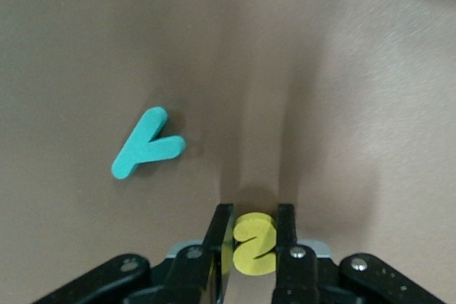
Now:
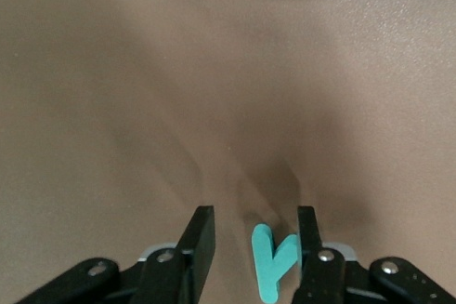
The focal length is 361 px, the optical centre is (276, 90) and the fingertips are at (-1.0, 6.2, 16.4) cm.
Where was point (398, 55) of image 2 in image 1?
[382, 65]
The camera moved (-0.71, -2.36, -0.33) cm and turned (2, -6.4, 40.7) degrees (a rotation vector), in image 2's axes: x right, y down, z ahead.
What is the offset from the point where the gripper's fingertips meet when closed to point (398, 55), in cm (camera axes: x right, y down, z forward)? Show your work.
In image 1: (382, 65)
Lens distortion: small
Without the rotation = (382, 65) rotated by (-2, 6.4, -40.7) degrees = (384, -3)
Shift in y = -3 - 55 = -58 px
Pixels from centre = -3 - 90 = -93 px
Depth = (focal length × move down - pixels from centre × move ahead) / shift = (361 × (-2.36) - (-93) × (-0.33)) / (-58) = (-851.96 - 30.69) / (-58) = -882.65 / (-58) = 15.2 cm
Right of the camera = (x - centre x) × depth / focal length = (398 - 276) × 15.2 / 361 = 5.1 cm
Down from the camera = (y - centre y) × depth / focal length = (55 - 90) × 15.2 / 361 = -1.5 cm
Offset = (right, down, depth) - fingertips = (5.1, -1.5, 15.2) - (-1.0, 6.2, 16.4) = (6.1, -7.7, -1.2) cm
If I closed now, would that point be between the fingertips? no
